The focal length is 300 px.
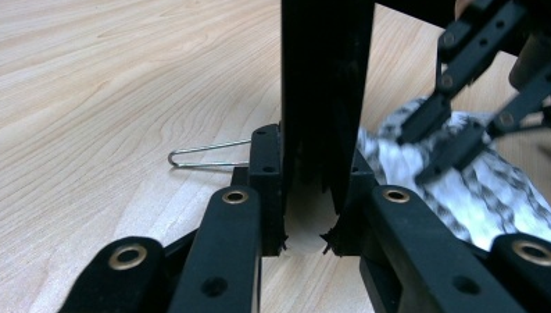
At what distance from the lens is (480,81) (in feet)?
1.159

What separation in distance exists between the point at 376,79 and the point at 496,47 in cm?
17.3

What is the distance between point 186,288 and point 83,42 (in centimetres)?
30.2

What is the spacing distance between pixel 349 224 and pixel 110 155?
168mm

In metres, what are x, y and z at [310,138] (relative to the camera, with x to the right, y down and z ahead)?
(0.008, -0.004, 0.069)

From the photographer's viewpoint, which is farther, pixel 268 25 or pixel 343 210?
pixel 268 25

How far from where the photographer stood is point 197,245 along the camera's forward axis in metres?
0.061

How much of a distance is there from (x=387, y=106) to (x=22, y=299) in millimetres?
287

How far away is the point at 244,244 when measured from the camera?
0.061m

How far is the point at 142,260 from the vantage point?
0.193 feet

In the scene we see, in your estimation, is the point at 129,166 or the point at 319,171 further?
the point at 129,166

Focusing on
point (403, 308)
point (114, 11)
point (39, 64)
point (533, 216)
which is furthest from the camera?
point (114, 11)

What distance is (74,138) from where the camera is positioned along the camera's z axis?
19.7 centimetres

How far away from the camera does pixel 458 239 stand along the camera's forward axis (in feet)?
0.200

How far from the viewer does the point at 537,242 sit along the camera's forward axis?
6.1 centimetres

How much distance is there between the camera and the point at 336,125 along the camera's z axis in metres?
0.066

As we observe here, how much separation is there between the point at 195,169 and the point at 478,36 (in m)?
0.171

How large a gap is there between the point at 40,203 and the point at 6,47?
17.4 cm

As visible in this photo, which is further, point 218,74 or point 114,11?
point 114,11

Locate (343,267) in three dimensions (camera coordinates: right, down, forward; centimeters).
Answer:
(3.8, 6.2, 16.6)

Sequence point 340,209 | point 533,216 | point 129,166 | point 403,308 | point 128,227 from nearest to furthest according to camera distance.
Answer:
point 403,308 → point 340,209 → point 533,216 → point 128,227 → point 129,166

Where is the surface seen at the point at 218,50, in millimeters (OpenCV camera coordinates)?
(-57, -105, 301)

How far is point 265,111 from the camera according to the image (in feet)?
0.813
